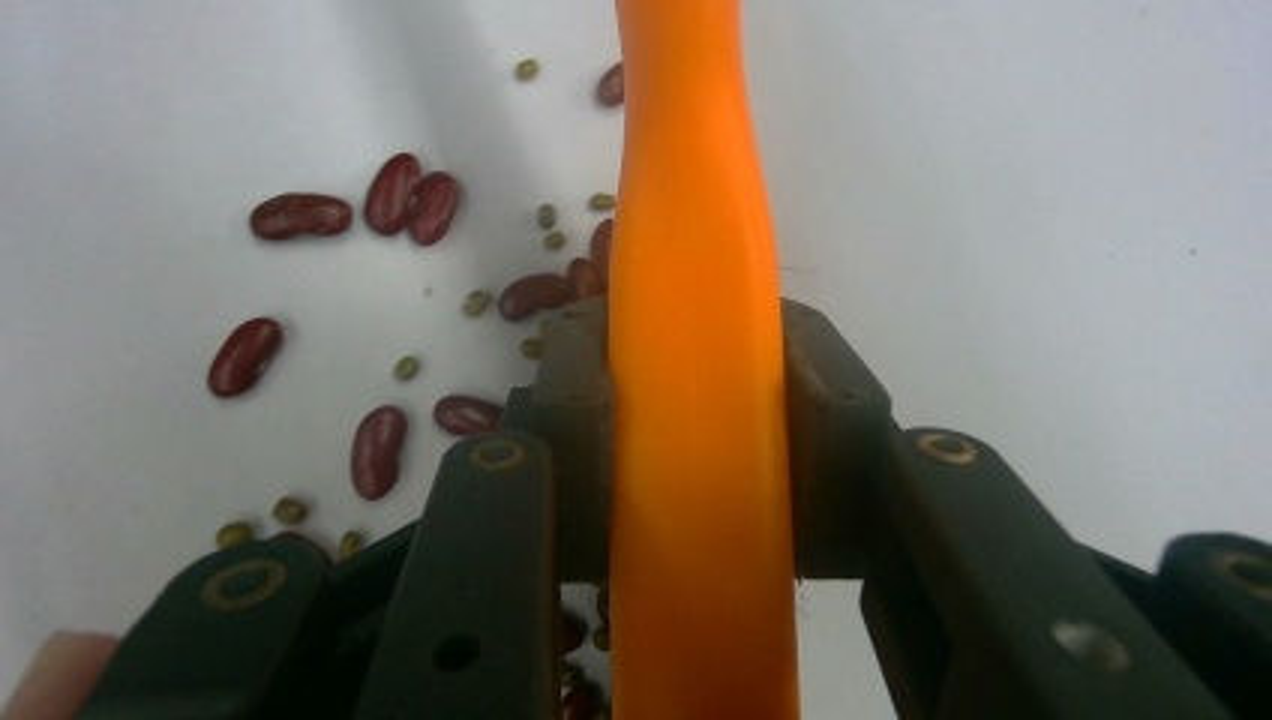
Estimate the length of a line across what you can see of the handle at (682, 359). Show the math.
True size ~ 2.1 cm
Edges: (610, 362), (783, 357)
Apparent size = sqrt((783 - 610)**2 + (362 - 357)**2) = 173 px
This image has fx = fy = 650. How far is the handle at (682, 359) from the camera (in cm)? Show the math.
Distance from the camera = focal length * true size / apparent size = 650 * 2.1 / 173 = 7.9 cm
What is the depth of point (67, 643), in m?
0.11
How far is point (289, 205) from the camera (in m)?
0.12
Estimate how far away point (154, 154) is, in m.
0.12
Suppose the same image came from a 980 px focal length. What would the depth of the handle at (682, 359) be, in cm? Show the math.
Distance from the camera = focal length * true size / apparent size = 980 * 2.1 / 173 = 11.9 cm
